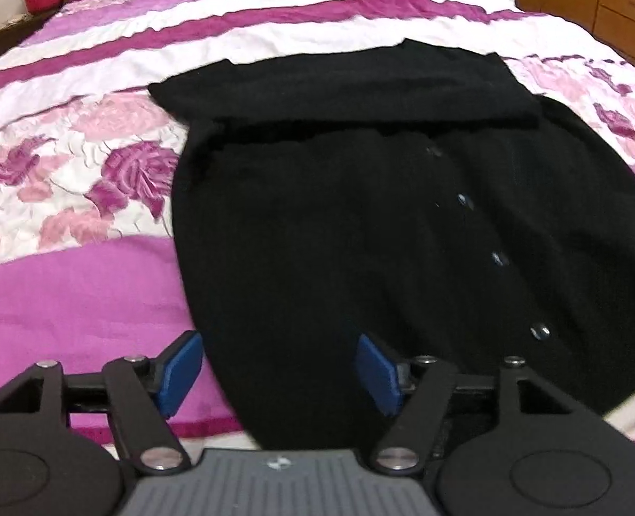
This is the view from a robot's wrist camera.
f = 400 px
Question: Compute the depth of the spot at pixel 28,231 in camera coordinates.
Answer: Somewhere near 238 millimetres.

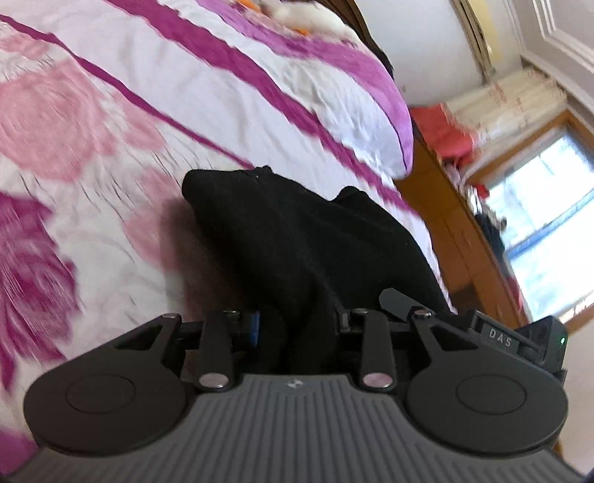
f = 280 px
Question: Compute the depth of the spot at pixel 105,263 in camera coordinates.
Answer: Somewhere near 130 millimetres.

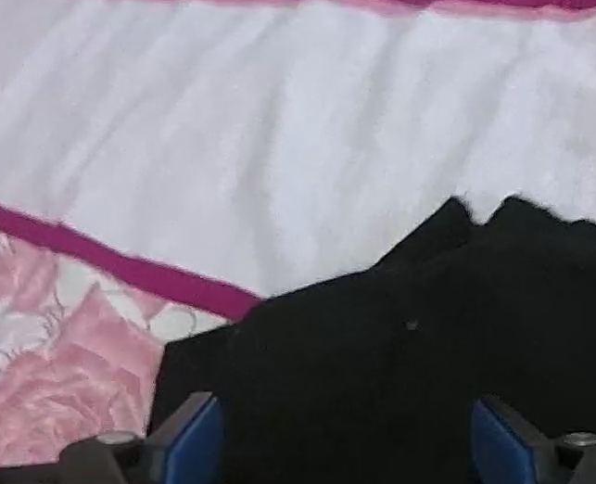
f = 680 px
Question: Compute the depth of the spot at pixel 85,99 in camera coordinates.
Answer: Somewhere near 417 millimetres.

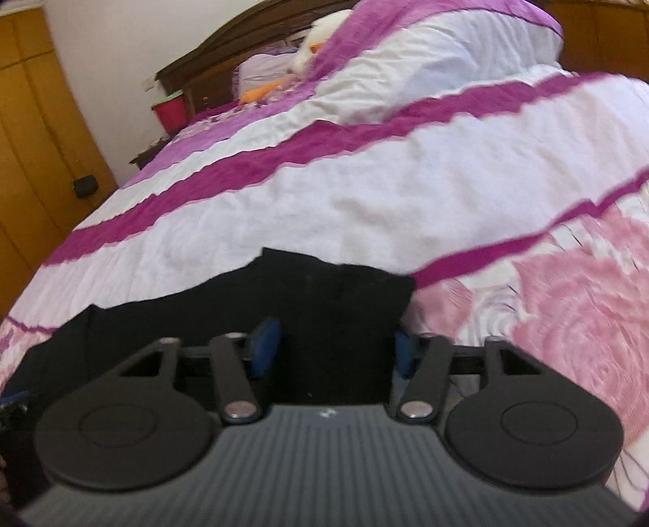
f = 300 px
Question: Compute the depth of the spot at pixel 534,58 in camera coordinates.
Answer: Somewhere near 518 millimetres.

